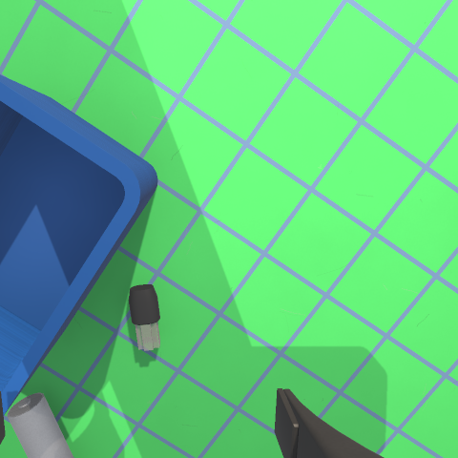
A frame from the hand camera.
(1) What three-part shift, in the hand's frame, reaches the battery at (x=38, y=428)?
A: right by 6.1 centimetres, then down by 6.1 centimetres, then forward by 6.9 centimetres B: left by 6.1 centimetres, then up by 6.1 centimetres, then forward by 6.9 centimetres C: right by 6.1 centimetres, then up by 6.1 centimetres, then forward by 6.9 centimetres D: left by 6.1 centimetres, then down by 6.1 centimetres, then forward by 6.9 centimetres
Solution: D
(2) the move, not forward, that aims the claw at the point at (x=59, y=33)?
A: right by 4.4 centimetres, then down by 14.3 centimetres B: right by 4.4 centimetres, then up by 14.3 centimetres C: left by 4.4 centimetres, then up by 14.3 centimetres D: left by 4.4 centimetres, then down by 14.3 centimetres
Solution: C
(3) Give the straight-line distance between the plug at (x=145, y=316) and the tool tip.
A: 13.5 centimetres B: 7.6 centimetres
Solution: B
